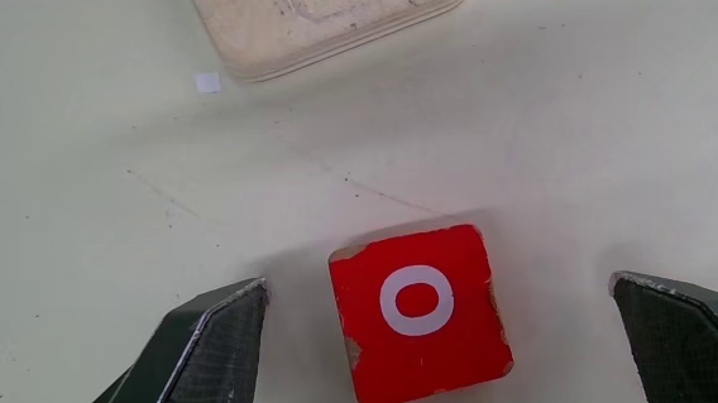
Please work out how wide the small red letter block at <422, 329> is. Roughly is fine. -> 1 inch.
Please tell me the depth of the pale wood tray at <276, 14> as seen from the camera. Roughly is fine. -> 4 inches.
Tell me how far into the scene the small red letter block at <422, 329> sits, measured from the camera. Roughly is fine. -> 4 inches.
